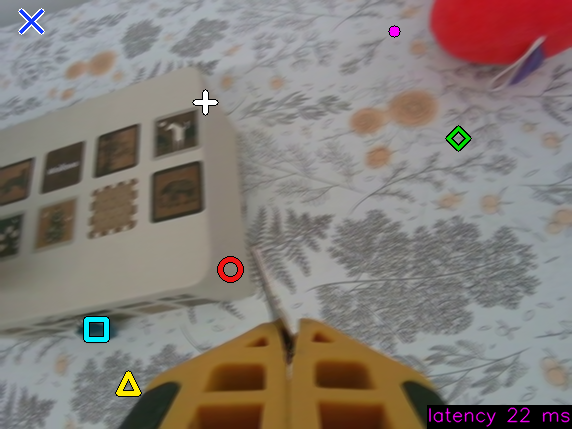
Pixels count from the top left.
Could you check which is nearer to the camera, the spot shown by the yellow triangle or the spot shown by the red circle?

spot shown by the red circle

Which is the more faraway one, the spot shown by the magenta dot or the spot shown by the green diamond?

spot shown by the magenta dot

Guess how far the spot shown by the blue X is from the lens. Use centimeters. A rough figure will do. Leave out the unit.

53

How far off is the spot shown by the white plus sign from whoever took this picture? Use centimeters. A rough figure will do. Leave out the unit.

27

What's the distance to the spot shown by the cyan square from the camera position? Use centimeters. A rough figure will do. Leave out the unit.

28

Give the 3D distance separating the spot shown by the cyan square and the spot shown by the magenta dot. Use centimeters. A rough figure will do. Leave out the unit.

38

